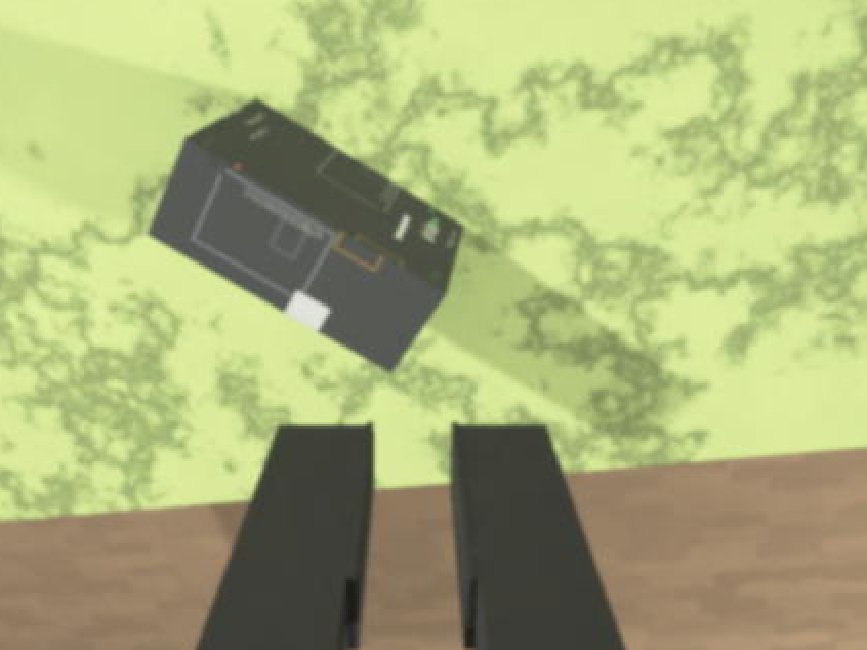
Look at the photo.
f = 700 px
Point (x=193, y=160): offset from the fingertips, in the hand frame? 8.1 cm to the left, 2.4 cm up and 16.4 cm forward.
Along the gripper's pointing direction, would the box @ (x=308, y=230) lie beyond a 30 cm advance? (yes/no) No
Follow the gripper's pointing line: does it get within 2 cm of the box? (yes/no) No
How big is the gap between the gripper tips and point (x=533, y=316)? It measures 24.8 cm.
